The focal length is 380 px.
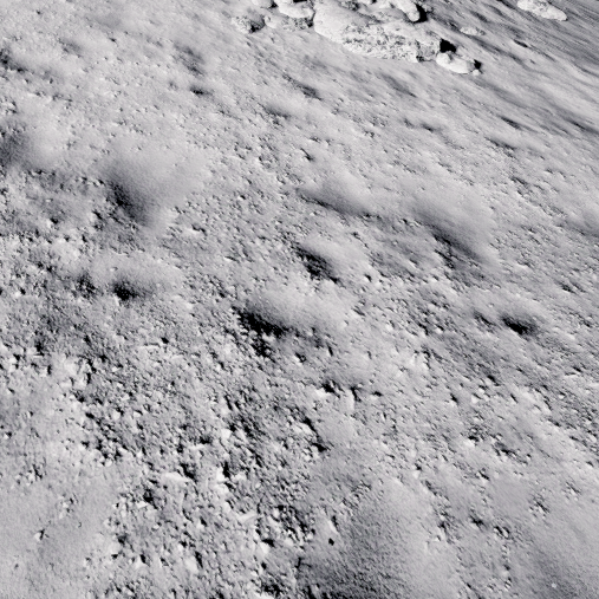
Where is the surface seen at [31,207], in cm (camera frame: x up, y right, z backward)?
(104, -299, -419)

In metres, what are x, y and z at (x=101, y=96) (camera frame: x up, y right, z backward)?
(3.13, -3.05, -5.64)

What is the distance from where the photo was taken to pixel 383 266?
4484mm

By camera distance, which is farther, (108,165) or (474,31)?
(474,31)

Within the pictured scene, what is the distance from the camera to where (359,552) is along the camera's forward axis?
2723 millimetres

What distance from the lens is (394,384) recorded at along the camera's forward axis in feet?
11.7

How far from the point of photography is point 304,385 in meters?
3.39

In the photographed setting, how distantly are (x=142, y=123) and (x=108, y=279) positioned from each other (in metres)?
2.95

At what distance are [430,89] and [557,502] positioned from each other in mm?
7474

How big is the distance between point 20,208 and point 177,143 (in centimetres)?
216

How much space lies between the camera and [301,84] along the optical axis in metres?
6.88

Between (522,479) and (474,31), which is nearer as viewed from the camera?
(522,479)

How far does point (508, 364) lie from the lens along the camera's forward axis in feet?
12.6

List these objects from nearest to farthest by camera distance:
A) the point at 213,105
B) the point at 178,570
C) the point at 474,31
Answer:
the point at 178,570
the point at 213,105
the point at 474,31

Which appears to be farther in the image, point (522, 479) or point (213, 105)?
point (213, 105)

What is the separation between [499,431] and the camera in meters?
3.41

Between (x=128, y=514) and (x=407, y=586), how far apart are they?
1.93m

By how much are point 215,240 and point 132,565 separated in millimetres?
2988

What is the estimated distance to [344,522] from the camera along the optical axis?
2.82m

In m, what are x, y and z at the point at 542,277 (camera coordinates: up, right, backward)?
(0.30, 3.08, -4.75)

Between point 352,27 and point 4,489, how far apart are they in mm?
9809

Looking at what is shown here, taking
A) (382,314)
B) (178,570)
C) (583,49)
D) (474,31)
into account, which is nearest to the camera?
(178,570)

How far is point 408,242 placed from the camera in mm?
4802
